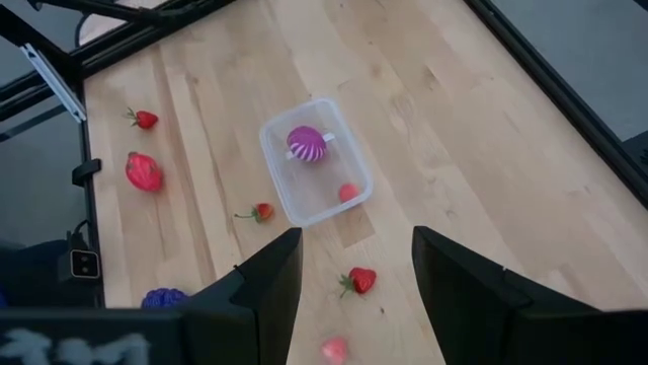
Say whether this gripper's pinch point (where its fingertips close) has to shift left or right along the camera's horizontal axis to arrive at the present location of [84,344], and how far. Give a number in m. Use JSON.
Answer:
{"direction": "left", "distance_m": 0.037}

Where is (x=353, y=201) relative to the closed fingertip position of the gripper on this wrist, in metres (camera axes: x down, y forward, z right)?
(0.002, 0.302, 0.026)

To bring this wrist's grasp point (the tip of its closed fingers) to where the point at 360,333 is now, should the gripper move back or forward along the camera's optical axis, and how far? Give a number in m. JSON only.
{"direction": "forward", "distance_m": 0.295}

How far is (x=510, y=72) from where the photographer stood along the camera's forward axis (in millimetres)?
481

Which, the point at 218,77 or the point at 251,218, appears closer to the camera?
the point at 251,218

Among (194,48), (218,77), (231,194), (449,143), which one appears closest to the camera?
(449,143)

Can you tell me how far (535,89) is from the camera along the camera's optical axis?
46.3 centimetres

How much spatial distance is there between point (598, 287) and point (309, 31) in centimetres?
57.1

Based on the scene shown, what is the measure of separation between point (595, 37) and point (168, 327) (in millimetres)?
1862

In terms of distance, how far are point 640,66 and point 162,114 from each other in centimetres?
170.8

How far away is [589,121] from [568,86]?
0.055 m

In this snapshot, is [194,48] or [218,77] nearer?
[218,77]

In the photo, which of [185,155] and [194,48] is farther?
[194,48]

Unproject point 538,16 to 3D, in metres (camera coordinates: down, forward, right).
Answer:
(-0.754, 1.443, 0.956)

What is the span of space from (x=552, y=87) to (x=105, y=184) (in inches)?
28.77

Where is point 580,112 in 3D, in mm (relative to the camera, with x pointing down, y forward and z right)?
(-96, 423, 336)

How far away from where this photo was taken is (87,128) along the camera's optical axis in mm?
641

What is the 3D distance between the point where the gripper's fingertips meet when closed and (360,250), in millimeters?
339

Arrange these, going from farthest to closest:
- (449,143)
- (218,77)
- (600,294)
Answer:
(218,77), (449,143), (600,294)

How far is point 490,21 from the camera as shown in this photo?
504 millimetres

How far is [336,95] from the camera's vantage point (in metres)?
0.535

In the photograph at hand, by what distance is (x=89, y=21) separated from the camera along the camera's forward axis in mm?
744

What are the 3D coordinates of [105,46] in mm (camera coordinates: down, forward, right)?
(-298, 691, -470)

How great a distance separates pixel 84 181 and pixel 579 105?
79.9 cm

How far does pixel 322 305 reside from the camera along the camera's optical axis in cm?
42.6

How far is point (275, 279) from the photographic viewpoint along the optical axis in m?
0.070

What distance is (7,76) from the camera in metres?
0.729
